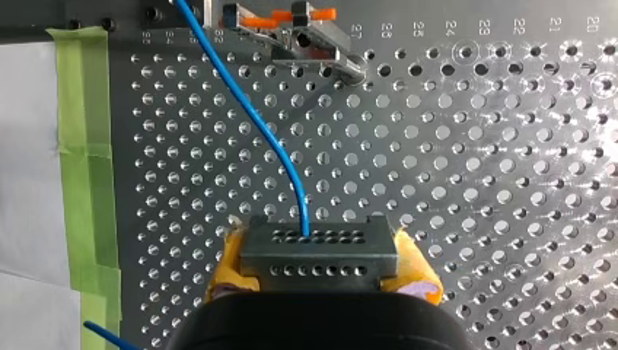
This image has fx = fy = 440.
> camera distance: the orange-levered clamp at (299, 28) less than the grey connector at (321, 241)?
Nope.
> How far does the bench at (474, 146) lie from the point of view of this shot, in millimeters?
Roughly 285 mm from the viewpoint.
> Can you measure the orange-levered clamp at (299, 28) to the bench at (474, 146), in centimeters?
They're about 18.2 cm apart.
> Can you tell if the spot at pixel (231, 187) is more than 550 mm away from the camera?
Nope.
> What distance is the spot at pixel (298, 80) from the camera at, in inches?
12.1 in from the camera.
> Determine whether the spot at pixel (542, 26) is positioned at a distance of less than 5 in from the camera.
Nope.
